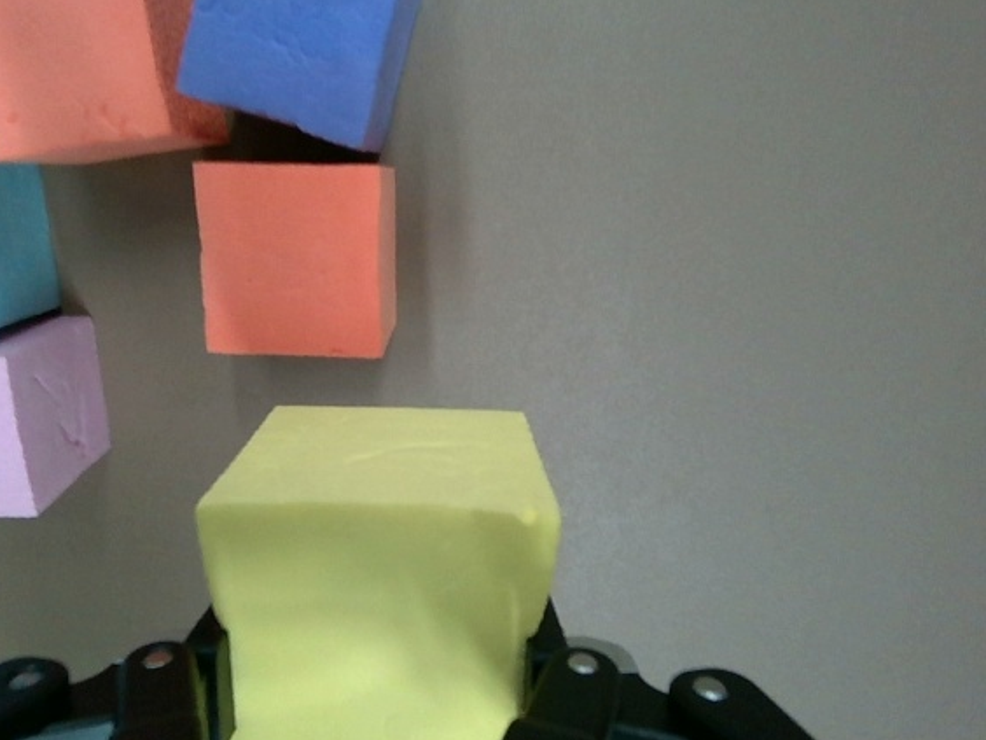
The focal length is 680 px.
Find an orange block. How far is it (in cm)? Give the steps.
Position in the image: (296, 235)
Edges: (292, 354), (296, 165)
Span in pixels = sqrt((296 - 292)^2 + (354 - 165)^2) = 189 px
Physical span: about 6.0 cm
Distance = focal length * physical span / span in pixels = 680 * 6.0 / 189 = 21.6 cm
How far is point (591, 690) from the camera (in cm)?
10.7
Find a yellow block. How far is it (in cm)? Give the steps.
Position in the image: (381, 541)
Edges: (212, 592), (548, 592)
Span in pixels = 548 - 212 = 336 px
Physical span: about 6.0 cm
Distance = focal length * physical span / span in pixels = 680 * 6.0 / 336 = 12.1 cm
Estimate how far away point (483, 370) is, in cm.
28.5
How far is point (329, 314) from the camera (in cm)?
22.0
